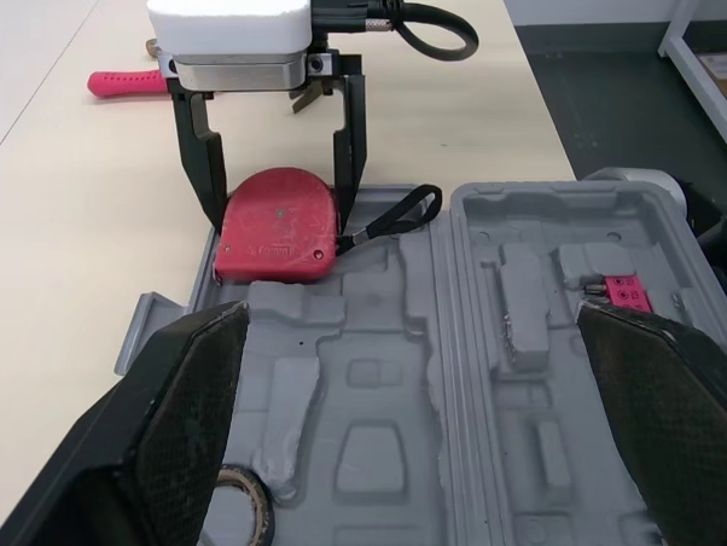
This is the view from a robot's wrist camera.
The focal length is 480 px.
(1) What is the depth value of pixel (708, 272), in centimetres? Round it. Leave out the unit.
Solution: 21
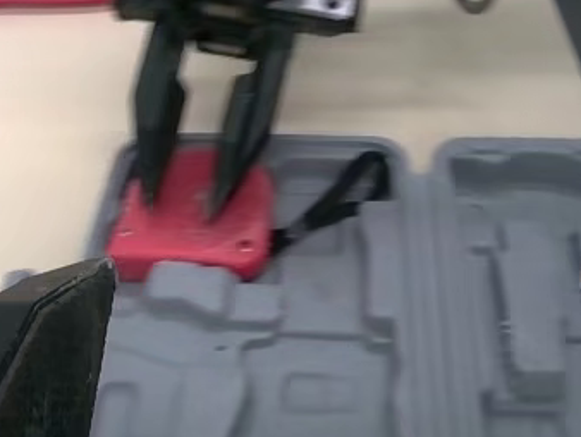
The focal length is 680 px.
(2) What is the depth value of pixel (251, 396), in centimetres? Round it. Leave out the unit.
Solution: 22
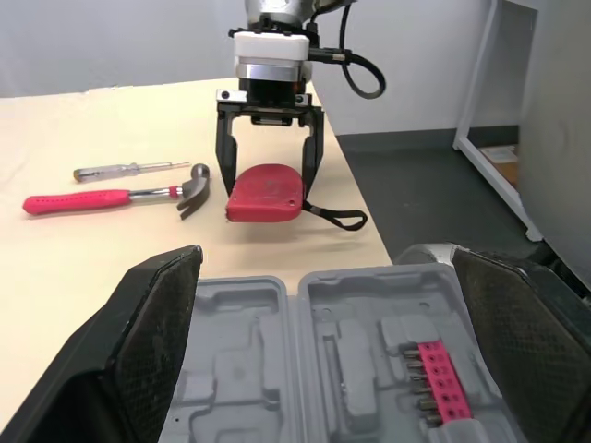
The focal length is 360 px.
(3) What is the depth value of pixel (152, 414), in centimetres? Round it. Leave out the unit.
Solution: 7
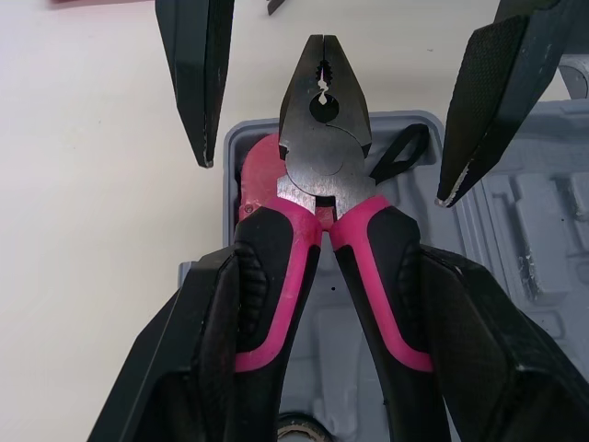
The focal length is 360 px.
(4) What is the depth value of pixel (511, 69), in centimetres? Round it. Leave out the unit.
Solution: 8
